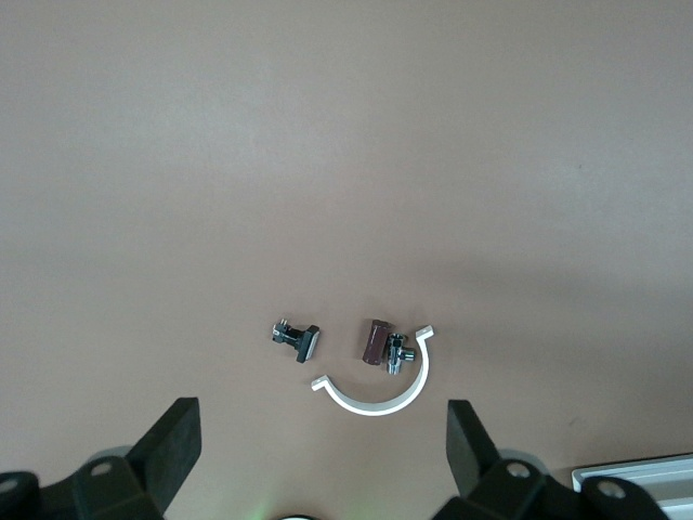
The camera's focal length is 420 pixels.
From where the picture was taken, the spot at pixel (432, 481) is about 66.6 centimetres away.
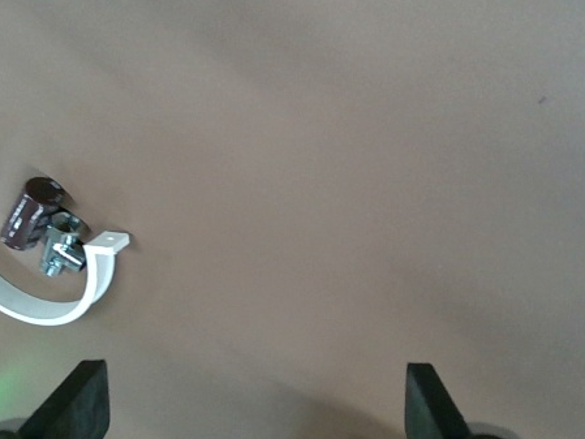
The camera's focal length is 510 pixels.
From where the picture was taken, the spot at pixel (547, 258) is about 32.0 centimetres away.
